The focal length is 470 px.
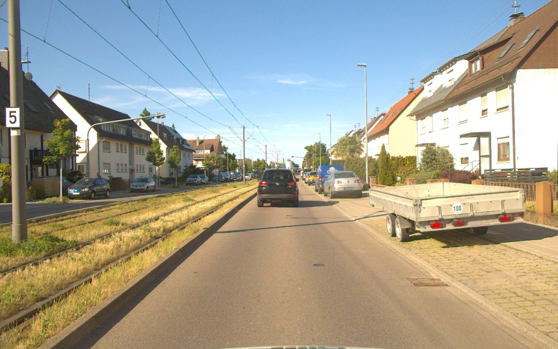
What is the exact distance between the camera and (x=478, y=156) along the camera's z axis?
29300 mm

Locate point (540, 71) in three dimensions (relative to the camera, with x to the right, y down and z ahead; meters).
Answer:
(13.20, -4.90, 24.13)

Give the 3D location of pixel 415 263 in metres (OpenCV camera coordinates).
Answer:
(2.26, 1.50, 8.04)

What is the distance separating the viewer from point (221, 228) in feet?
42.5

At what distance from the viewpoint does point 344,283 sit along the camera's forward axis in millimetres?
6558

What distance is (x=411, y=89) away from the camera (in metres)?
62.0

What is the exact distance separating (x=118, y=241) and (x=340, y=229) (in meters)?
5.65

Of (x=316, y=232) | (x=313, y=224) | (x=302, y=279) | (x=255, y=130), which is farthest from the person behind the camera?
(x=255, y=130)

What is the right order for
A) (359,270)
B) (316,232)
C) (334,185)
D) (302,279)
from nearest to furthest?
(302,279) → (359,270) → (316,232) → (334,185)

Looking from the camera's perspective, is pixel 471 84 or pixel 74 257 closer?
pixel 74 257

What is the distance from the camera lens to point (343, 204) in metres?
21.2

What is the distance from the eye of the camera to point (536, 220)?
38.4 feet

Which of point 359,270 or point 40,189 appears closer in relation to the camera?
point 359,270

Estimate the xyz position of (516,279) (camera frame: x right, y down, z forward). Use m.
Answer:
(3.24, 1.42, 6.53)

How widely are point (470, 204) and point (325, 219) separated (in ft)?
22.5

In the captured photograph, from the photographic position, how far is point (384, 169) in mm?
32116

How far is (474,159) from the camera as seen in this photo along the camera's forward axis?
2986cm

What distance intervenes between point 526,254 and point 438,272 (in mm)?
2080

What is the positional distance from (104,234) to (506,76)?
22.3m

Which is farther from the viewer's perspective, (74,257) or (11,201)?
(11,201)

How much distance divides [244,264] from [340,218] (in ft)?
26.3

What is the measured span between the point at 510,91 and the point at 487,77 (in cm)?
246

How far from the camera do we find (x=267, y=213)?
688 inches
